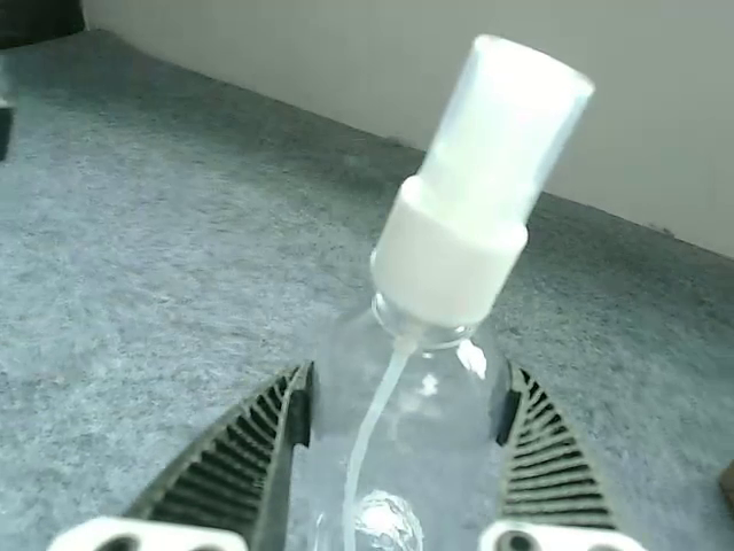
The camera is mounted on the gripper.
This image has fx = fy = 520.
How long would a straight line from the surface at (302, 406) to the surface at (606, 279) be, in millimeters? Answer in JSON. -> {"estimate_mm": 306}
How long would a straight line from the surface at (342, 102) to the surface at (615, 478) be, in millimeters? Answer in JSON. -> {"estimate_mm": 411}
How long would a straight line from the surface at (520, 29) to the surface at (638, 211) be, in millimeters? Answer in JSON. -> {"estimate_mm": 174}
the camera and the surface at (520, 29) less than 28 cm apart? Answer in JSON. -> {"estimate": false}
